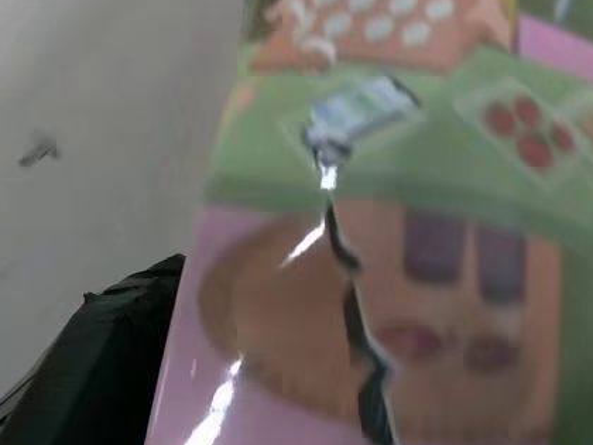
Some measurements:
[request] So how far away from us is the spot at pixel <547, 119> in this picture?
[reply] About 6.2 centimetres.
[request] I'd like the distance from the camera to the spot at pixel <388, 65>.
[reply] About 6.4 centimetres.
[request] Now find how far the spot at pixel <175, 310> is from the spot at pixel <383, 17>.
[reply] About 4.1 centimetres.
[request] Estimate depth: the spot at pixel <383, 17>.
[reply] About 6.5 centimetres.
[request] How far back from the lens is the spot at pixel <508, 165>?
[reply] About 6.0 centimetres.
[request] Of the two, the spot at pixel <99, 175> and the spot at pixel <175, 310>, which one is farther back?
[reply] The spot at pixel <99, 175>.
